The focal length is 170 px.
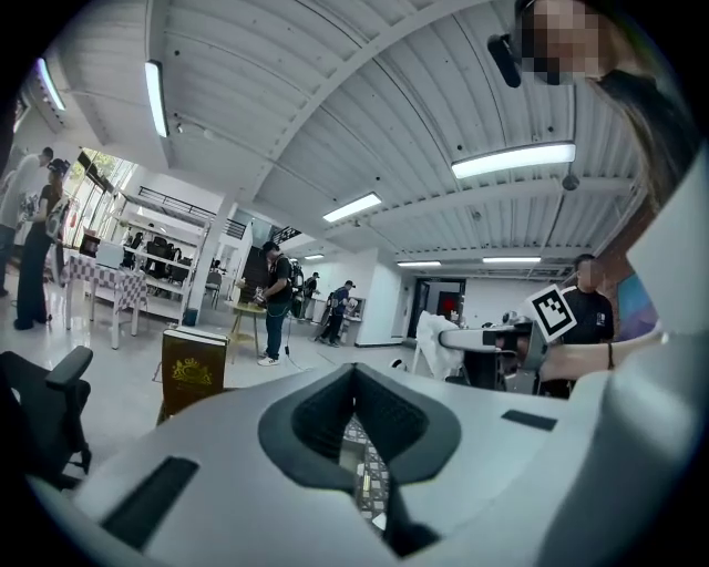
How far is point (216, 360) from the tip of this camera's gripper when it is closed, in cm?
40.3

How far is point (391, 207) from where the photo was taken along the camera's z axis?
2.79 meters

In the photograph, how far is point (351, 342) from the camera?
13.706 ft

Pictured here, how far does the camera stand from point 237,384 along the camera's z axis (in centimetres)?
130.8

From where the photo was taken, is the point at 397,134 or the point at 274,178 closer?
the point at 397,134

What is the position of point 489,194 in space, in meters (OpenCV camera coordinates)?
(1.796, -1.166, 1.699)

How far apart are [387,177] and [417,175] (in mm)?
418

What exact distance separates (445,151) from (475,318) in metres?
4.79

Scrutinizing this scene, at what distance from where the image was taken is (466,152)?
4.501 ft

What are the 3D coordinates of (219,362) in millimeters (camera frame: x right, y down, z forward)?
(-314, 190, 310)

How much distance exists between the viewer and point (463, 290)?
15.936 feet

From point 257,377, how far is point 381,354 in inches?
117.24

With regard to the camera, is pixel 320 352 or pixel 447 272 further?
pixel 447 272

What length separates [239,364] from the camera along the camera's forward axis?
170.5 cm

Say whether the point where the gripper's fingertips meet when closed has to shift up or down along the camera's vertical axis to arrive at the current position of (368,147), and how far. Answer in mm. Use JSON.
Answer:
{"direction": "up", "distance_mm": 1670}

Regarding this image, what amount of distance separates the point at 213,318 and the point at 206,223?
182.8 cm

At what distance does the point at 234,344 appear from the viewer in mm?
1759

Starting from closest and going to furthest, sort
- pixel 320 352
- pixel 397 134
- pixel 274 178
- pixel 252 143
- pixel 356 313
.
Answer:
pixel 397 134 → pixel 252 143 → pixel 274 178 → pixel 320 352 → pixel 356 313

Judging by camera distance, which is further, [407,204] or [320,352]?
[320,352]

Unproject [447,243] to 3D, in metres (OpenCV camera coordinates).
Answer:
(2.194, -0.919, 3.561)

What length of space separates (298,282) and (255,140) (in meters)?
2.10

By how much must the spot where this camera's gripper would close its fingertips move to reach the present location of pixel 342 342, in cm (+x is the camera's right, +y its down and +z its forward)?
(-26.9, 148.4, 397.8)

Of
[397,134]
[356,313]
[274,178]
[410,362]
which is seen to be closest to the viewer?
[397,134]

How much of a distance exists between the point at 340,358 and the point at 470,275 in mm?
4449

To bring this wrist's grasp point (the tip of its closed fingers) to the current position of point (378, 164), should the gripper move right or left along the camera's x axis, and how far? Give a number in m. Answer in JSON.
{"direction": "right", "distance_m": 0.321}

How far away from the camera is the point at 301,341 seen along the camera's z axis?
3.55 m

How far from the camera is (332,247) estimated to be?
495.4 cm
